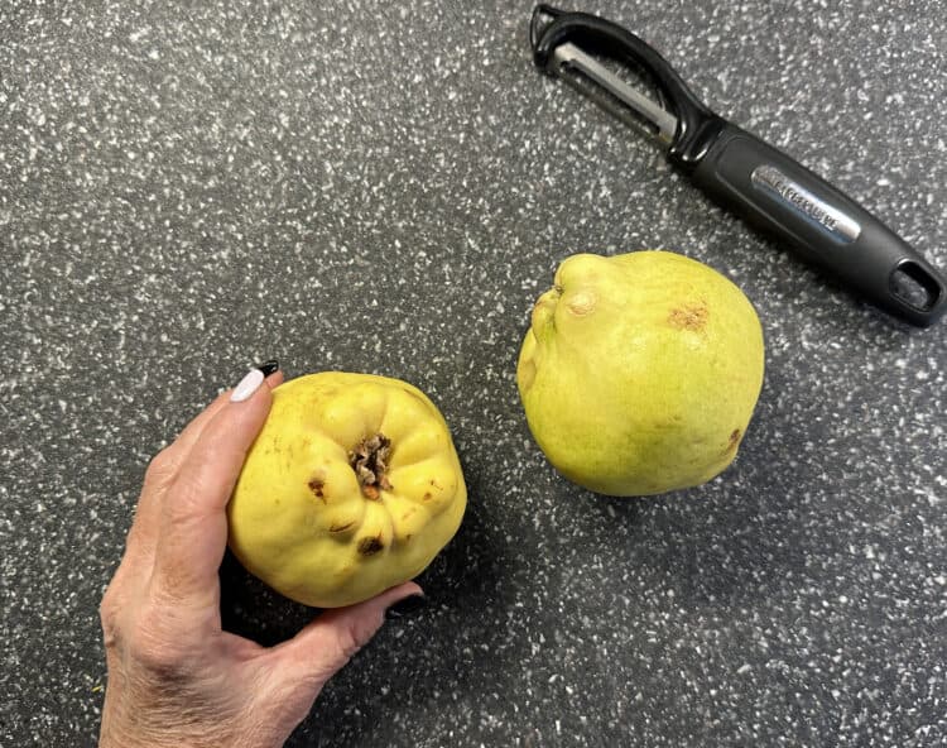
<question>Before I do anything, I need to know how wide the quince fruit near column 640, row 373 is. I need it in cm.</question>
<answer>Roughly 8.1 cm.</answer>
<question>Please tell me the depth of the silver label on peeler handle near column 806, row 204 as seen from the camera. I need it in cm.</question>
<answer>Roughly 38.8 cm.</answer>
<question>Okay, and how long is the peeler blade near column 611, row 92 in cm?</question>
<answer>Roughly 5.7 cm.</answer>
<question>Work out how long the silver label on peeler handle near column 806, row 204 is. I need it in cm.</question>
<answer>Roughly 4.7 cm.</answer>
